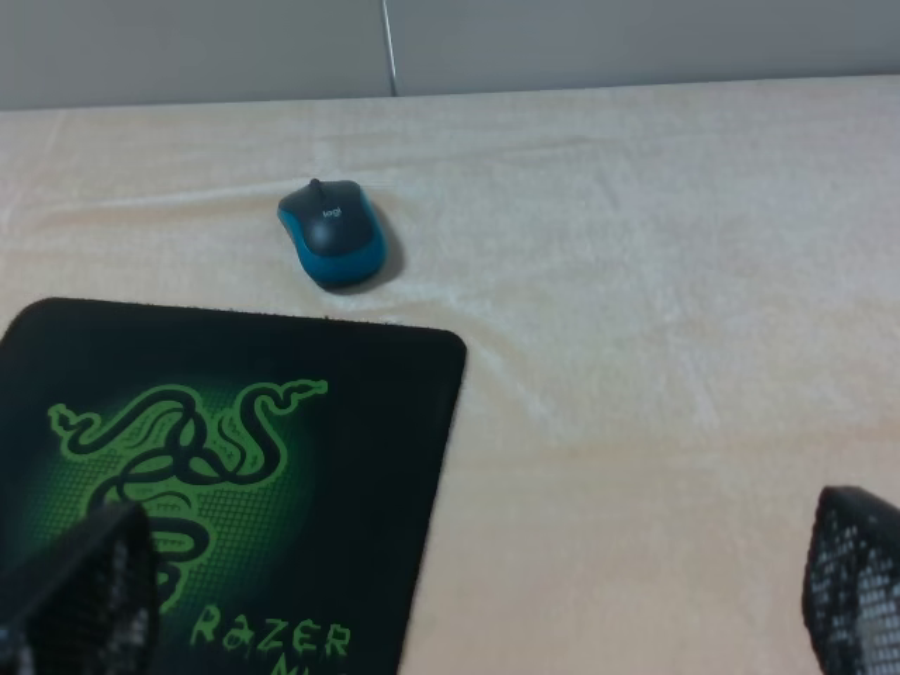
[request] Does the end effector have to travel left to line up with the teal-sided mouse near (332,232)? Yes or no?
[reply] yes
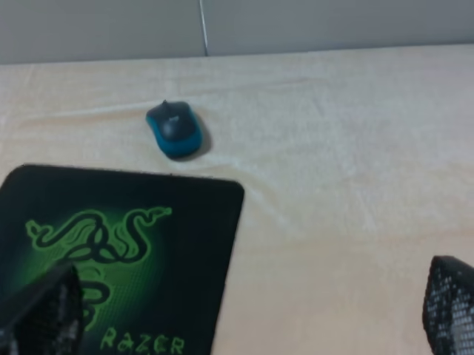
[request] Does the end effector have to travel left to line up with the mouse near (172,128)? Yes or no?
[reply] yes
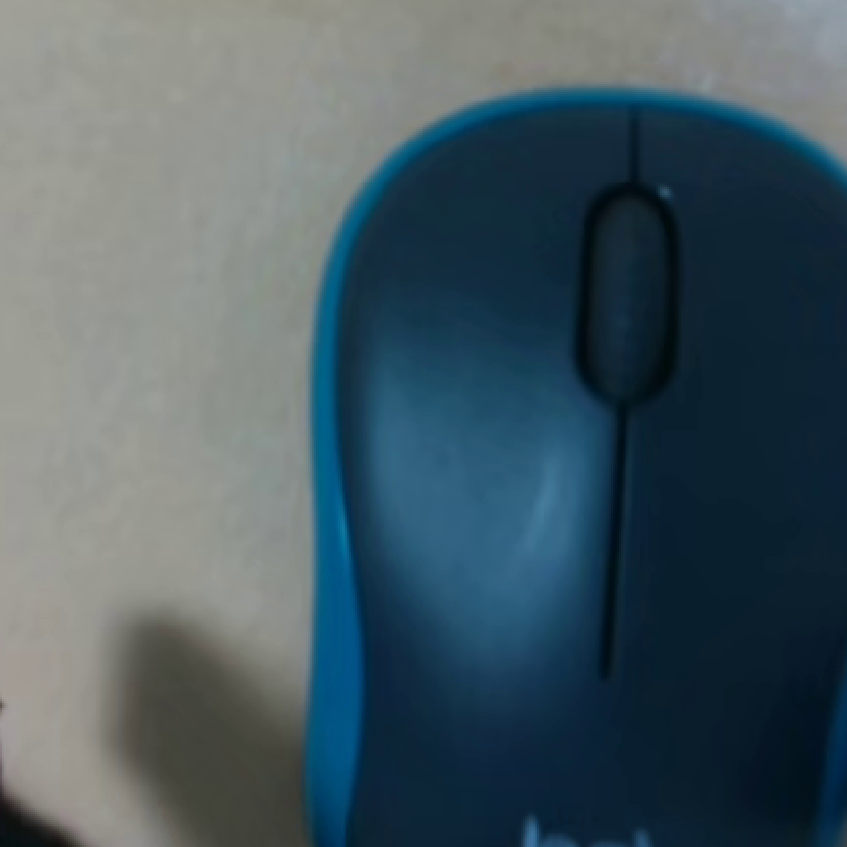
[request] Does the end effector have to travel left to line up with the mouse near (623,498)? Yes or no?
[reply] no
